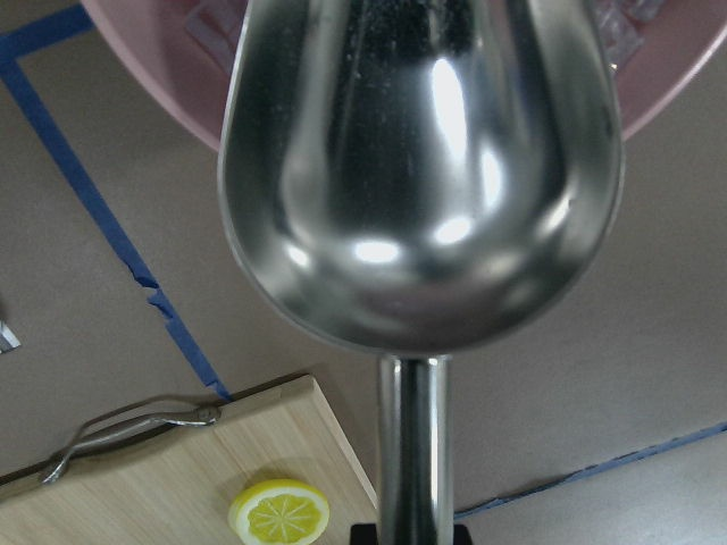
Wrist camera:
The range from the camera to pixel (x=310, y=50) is 10.1 centimetres.
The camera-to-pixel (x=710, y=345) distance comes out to 35.6 centimetres.
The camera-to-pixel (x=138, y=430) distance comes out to 32.1 centimetres.
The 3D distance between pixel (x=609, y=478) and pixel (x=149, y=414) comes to 34.5 centimetres.
